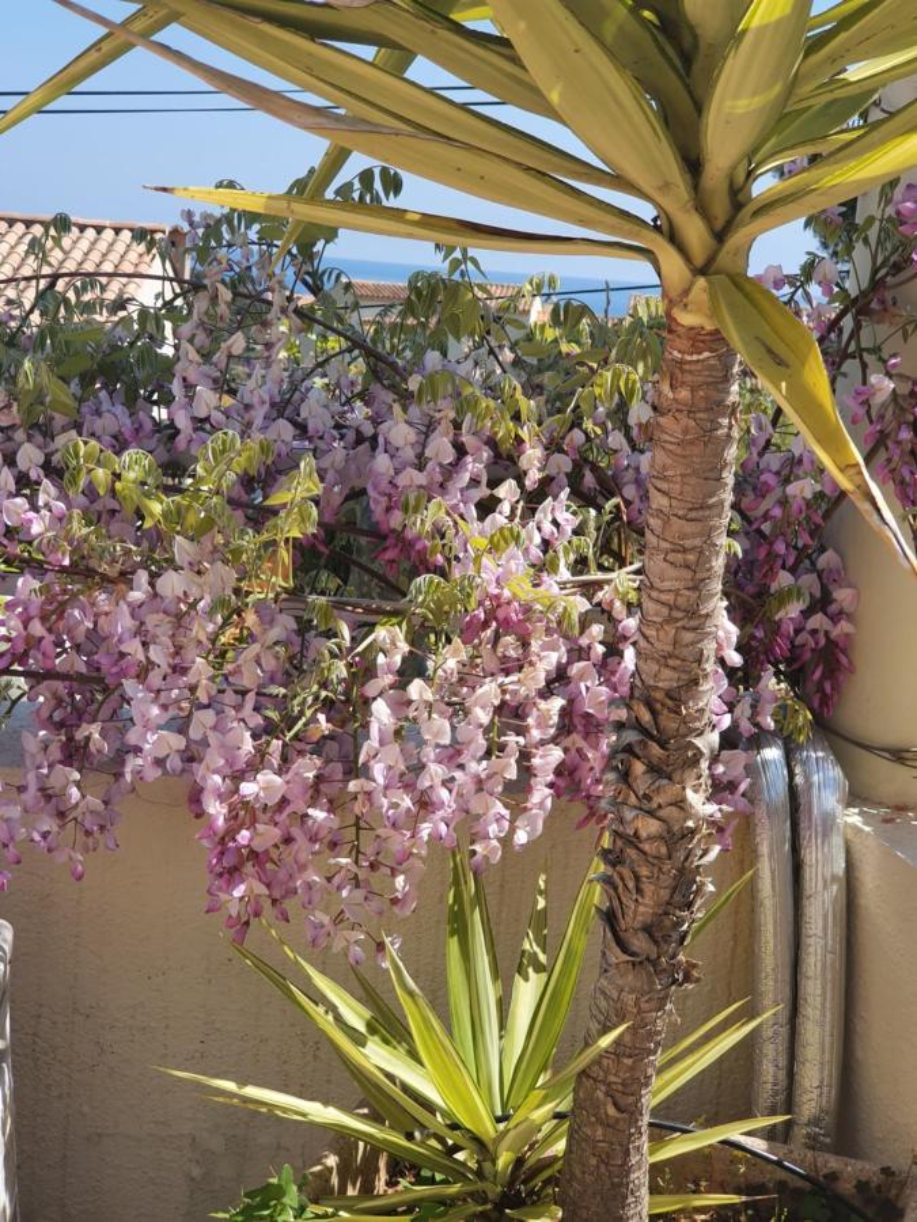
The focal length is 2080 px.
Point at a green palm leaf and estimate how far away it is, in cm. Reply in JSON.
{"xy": [405, 224], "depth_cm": 269.4}
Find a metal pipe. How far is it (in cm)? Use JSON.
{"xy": [819, 938], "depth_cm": 321.6}
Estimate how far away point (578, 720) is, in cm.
309.2
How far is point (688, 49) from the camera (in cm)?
266.0
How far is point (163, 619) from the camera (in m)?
2.99
